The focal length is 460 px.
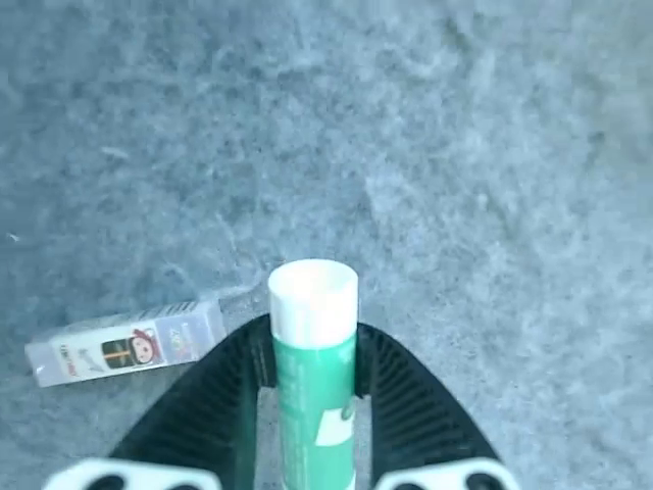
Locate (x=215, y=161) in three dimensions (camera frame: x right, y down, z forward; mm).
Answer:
(-39, -27, 145)

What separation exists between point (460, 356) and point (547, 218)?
57mm

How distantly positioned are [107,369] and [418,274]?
0.348ft

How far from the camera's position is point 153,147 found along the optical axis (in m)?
0.144

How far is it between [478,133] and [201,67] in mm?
87

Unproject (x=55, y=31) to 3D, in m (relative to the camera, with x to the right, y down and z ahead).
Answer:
(-0.082, -0.062, 0.134)

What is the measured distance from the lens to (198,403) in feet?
0.306

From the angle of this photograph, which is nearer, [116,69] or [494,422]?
[116,69]

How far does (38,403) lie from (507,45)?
0.656 feet

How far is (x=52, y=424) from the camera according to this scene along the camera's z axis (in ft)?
0.555

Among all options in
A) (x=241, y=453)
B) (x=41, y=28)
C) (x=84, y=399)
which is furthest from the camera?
(x=84, y=399)

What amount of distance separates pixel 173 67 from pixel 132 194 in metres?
0.042

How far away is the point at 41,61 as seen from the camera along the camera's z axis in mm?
136

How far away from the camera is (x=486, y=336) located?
0.165 meters

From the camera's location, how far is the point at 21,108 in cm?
14.0

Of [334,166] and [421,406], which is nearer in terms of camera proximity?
[421,406]

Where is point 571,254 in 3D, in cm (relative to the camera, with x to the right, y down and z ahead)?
(8.0, 0.3, 15.8)

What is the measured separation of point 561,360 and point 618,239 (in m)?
0.048

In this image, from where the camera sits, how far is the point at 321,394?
11.4 centimetres

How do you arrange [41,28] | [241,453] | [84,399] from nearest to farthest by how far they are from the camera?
[241,453] < [41,28] < [84,399]

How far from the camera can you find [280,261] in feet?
0.508

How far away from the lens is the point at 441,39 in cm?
13.7

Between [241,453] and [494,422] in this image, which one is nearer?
[241,453]
